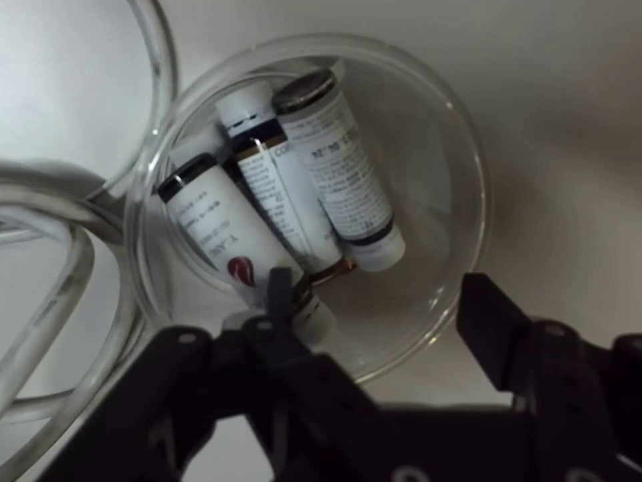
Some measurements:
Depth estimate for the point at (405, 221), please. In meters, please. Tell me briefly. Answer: Looking through the camera, the point at (405, 221) is about 0.242 metres away.
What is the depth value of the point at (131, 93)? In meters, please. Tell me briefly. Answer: The point at (131, 93) lies at roughly 0.187 metres from the camera.
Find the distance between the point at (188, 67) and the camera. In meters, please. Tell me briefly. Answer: Measured from the camera, the point at (188, 67) is 0.191 metres away.
